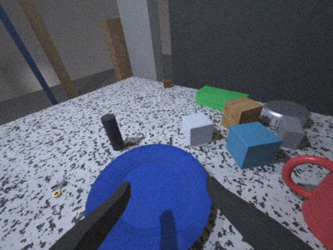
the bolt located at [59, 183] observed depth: 0.25 meters
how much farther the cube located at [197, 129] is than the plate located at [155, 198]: 0.06 meters
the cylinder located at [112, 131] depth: 0.28 meters
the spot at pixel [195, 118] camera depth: 0.30 meters
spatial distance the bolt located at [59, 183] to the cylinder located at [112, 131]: 0.12 meters
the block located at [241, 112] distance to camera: 0.28 meters
